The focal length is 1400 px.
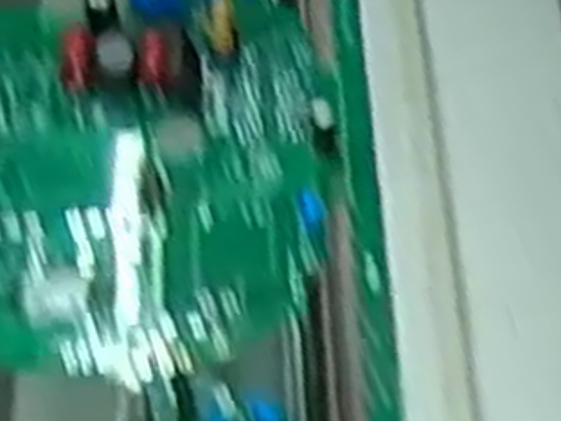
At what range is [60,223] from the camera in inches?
10.29

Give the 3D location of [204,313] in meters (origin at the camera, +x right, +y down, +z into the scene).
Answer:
(-0.013, 0.018, 0.251)

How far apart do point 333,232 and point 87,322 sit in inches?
1.90

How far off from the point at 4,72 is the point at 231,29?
45mm

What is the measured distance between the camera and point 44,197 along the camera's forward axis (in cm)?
26.6

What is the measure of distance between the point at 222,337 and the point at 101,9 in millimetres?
72

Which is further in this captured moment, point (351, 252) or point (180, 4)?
point (180, 4)

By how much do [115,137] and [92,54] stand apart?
17 millimetres

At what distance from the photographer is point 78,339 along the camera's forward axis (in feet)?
0.81

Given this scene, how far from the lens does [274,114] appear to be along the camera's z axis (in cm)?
27.9

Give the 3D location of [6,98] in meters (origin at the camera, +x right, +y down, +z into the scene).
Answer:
(-0.053, -0.022, 0.279)

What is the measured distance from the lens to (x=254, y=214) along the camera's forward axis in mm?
264

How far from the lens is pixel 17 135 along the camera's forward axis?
27.5 cm

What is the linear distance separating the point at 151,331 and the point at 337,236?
0.04 meters

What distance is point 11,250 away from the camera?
0.26 metres

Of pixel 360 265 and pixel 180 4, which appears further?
pixel 180 4

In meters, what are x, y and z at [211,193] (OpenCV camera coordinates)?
(-0.013, -0.003, 0.266)

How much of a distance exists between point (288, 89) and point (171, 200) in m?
0.04

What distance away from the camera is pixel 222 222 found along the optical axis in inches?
10.34

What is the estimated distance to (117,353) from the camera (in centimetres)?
24.7
